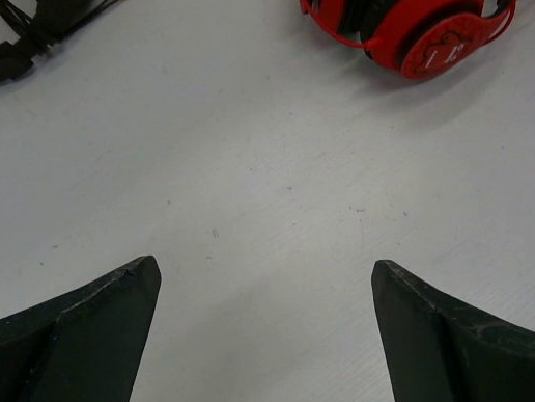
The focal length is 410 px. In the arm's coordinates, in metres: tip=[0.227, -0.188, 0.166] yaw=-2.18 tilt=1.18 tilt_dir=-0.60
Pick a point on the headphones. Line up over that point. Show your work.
Headphones: at (421, 23)
Where the gripper would land: (278, 307)
Error right in the picture ≈ 0.097 m
Error up in the picture ≈ 0.179 m
Picture right, in the arm's axes = (cos(yaw), sin(yaw)) = (cos(-2.18), sin(-2.18)) = (-0.572, -0.820)
Picture up, in the arm's axes = (-sin(yaw), cos(yaw)) = (0.820, -0.572)
Move = error right · picture right + error up · picture up = 0.097 · (-0.572, -0.820) + 0.179 · (0.820, -0.572) = (0.091, -0.182) m
Goal = tip + move = (0.227, -0.188) + (0.091, -0.182) = (0.318, -0.370) m
Distance to move = √(0.091² + (-0.182)²) = 0.203 m
Lined up already (within 0.02 m)? 0.203 ≥ 0.02, so no
